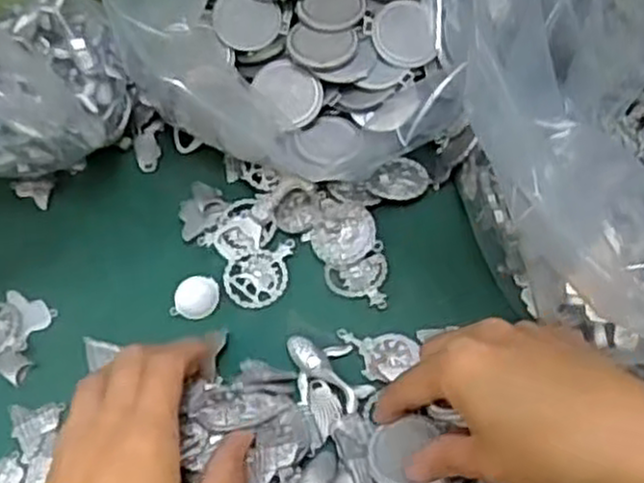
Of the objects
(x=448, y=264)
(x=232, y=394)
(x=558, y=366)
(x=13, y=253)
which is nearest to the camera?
(x=558, y=366)

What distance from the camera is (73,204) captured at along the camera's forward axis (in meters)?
0.48

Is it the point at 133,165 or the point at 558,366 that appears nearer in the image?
the point at 558,366

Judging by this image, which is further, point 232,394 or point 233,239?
point 233,239

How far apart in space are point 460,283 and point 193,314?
0.479 feet

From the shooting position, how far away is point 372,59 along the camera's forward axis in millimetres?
429

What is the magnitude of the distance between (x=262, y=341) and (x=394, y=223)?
0.328 ft

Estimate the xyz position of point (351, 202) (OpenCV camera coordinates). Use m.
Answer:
(0.017, -0.022, 0.440)

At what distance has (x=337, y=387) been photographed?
0.38 m

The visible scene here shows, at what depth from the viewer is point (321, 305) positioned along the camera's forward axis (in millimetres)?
417

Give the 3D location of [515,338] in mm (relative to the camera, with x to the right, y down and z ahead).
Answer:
(77, 39, 300)

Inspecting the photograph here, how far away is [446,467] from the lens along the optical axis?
0.32m

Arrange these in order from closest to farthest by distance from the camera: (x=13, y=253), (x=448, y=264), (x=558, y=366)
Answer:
(x=558, y=366)
(x=448, y=264)
(x=13, y=253)

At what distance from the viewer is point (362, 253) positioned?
1.395 ft

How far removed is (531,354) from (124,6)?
0.31 metres

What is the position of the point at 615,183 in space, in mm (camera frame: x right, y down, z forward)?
(149, -30, 380)

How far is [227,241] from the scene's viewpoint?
0.44 m

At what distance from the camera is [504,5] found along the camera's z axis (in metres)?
0.45

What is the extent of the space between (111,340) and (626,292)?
0.884ft

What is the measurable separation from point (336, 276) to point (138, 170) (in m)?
0.15

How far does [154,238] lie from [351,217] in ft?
0.39

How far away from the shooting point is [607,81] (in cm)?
41.5

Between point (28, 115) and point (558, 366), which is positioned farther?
point (28, 115)
